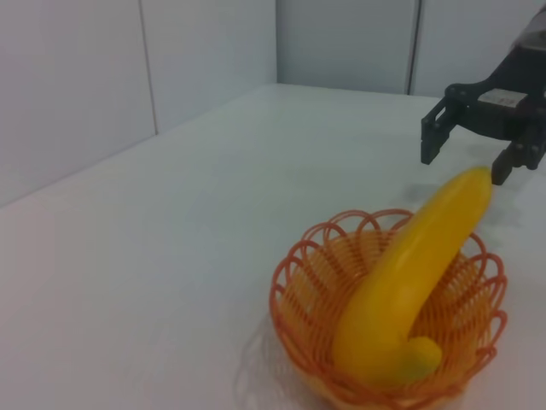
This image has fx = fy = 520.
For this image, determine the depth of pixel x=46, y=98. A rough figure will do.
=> Pixel x=46, y=98 sits about 21 in away.
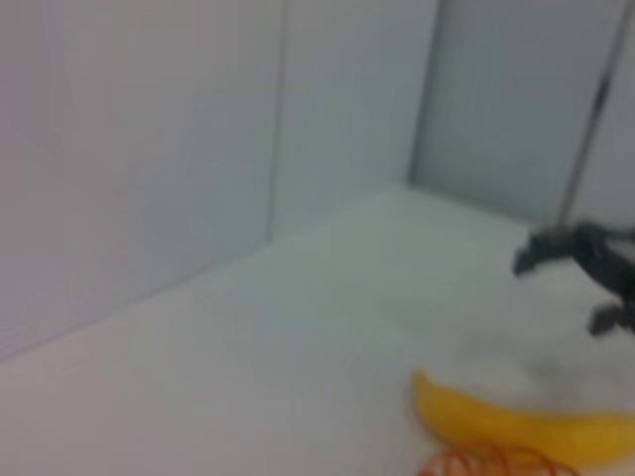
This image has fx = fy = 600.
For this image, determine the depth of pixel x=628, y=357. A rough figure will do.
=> Pixel x=628, y=357 sits about 24 in away.
